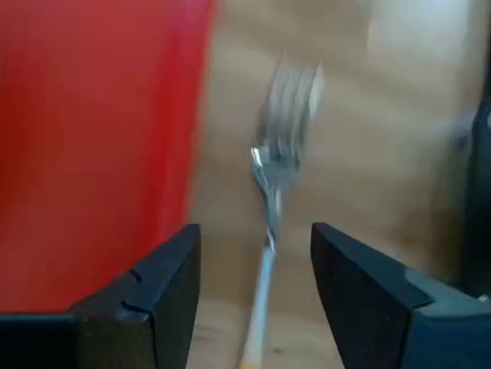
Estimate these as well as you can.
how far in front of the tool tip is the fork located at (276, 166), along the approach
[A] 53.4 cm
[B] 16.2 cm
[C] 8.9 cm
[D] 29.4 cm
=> [C] 8.9 cm
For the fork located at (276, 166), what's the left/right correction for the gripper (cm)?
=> right: 1.7 cm
